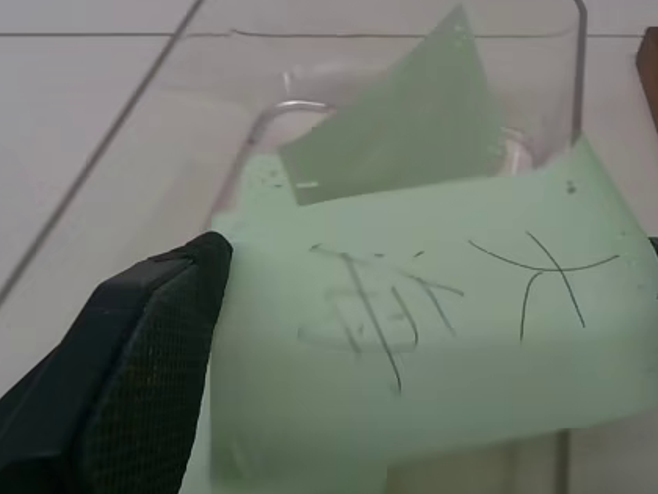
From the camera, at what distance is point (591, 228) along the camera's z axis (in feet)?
0.320

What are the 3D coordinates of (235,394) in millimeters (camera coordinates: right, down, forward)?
(-14, 22, 97)

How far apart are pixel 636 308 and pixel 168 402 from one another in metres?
0.065

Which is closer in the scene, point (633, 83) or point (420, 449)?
point (420, 449)

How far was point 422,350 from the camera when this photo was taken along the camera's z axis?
0.306ft

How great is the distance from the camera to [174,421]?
8.0cm

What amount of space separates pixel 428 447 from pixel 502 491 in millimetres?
55

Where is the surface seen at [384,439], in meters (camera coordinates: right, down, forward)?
(0.008, 0.028, 0.092)

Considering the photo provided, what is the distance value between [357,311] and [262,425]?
0.074 feet

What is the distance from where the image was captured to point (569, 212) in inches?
3.98

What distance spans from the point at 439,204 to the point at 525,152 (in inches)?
3.74

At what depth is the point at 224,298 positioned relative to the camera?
0.337 feet

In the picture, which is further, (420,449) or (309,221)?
(309,221)

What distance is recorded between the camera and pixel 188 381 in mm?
85

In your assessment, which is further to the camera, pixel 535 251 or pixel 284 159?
pixel 284 159

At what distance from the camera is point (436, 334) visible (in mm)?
94

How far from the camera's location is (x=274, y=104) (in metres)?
0.221

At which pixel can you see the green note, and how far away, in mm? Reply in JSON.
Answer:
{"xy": [434, 328], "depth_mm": 94}
